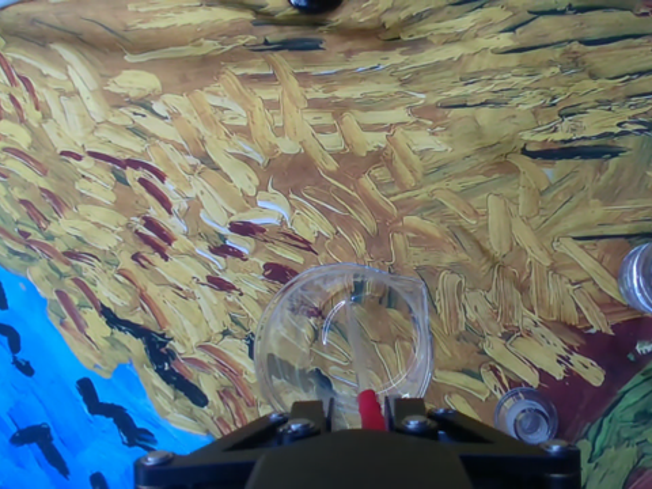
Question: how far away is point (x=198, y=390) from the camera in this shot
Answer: ~16.2 inches.

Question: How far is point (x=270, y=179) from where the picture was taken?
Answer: ~16.4 inches.

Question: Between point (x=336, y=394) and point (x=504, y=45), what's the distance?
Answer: ~10.0 inches.

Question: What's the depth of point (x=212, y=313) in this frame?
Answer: ~16.4 inches.

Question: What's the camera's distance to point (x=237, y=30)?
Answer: ~16.9 inches.

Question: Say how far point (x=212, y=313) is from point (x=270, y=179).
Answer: ~3.8 inches.

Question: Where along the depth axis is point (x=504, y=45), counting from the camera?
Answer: ~15.7 inches.

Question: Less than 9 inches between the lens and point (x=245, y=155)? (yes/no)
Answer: No.

